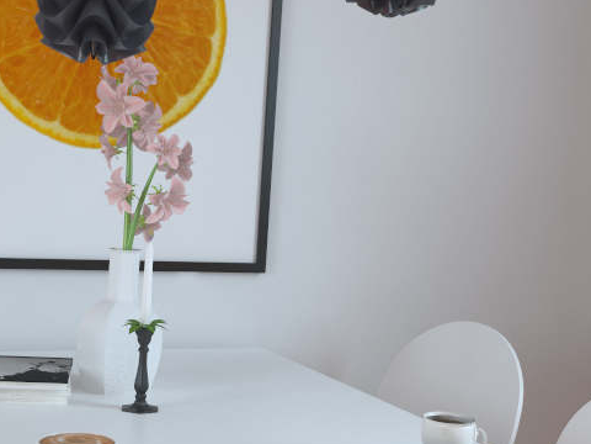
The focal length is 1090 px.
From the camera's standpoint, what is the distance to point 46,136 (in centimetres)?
217

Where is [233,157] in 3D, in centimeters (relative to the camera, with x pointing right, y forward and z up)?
(-13, 235, 14)

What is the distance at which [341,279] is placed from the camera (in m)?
2.50

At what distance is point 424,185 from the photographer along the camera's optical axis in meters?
2.57

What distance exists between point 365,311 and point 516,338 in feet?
1.45

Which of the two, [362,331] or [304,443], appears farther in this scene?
[362,331]

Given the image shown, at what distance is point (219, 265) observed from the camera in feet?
7.70

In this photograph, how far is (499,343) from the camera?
220 centimetres

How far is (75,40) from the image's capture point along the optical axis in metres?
1.48

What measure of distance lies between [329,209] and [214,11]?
1.68 ft

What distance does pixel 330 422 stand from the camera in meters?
1.74

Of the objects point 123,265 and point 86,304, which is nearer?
point 123,265

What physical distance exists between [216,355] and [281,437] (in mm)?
648

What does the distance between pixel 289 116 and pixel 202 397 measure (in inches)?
30.8

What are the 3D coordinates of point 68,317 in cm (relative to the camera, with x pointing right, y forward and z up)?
(-46, 223, -19)

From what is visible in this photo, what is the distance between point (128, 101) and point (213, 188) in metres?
0.53

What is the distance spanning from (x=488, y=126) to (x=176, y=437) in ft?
4.42

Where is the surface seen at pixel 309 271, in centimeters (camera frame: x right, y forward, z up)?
(3, 246, -11)

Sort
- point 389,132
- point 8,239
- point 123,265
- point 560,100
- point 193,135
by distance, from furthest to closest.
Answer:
point 560,100 → point 389,132 → point 193,135 → point 8,239 → point 123,265

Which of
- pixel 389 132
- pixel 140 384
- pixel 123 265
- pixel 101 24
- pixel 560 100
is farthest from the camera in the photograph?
pixel 560 100

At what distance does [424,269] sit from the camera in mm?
2591

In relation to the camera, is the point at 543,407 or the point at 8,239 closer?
the point at 8,239

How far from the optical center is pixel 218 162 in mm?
2335
